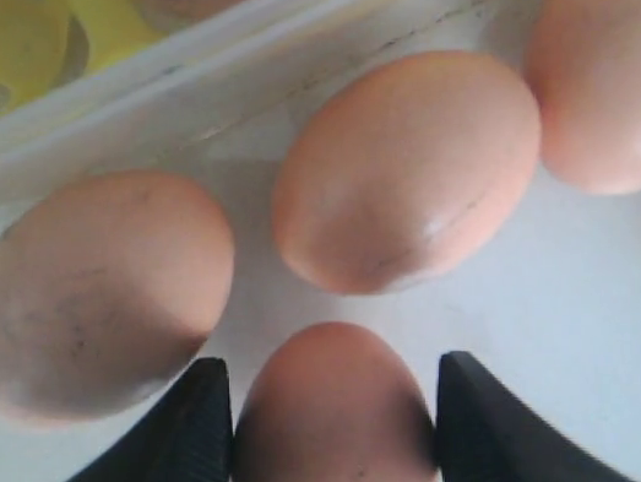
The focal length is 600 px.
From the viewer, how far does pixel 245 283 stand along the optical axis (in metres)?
0.153

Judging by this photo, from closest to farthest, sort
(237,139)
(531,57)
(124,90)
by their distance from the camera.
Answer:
(124,90)
(531,57)
(237,139)

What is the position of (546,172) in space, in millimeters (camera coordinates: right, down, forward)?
(59, -18, 158)

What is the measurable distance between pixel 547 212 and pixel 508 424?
3.35 inches

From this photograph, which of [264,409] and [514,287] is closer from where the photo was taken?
[264,409]

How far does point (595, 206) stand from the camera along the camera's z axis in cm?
16.0

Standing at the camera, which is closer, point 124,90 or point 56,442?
point 124,90

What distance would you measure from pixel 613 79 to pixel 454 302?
0.069 metres

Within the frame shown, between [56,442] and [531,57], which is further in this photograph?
[56,442]

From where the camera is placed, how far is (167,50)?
9.5 cm

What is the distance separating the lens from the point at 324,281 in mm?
116

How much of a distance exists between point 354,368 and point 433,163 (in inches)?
1.52

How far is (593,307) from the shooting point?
0.163 meters

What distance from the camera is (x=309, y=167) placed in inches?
4.36

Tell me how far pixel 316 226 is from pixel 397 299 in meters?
0.054

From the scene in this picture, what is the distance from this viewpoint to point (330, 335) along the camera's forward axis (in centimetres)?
11.7

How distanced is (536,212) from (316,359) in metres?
0.081

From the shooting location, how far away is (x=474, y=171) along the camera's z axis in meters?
0.106

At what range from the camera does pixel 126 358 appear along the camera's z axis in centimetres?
10.6

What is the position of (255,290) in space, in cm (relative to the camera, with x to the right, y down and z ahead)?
(-1.6, 1.2, 15.3)

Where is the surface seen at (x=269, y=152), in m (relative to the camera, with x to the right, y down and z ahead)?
(-0.013, -0.022, 0.151)

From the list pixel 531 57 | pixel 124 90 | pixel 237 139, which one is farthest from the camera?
pixel 237 139
